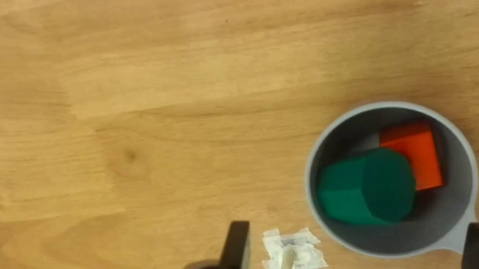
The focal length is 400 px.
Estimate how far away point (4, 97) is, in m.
0.30
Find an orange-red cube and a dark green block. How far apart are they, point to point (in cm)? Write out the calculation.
Orange-red cube: pixel (404, 137), depth ≈ 21.9 cm
Dark green block: pixel (365, 192), depth ≈ 19.6 cm
Gap across the image ≈ 3.9 cm
Depth gap = 21.9 − 19.6 = 2.3 cm
Total distance = √(gap across the image² + depth gap²) = √(3.9² + 2.3²) = 4.5 cm
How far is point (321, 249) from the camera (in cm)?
29.8
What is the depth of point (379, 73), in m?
0.24
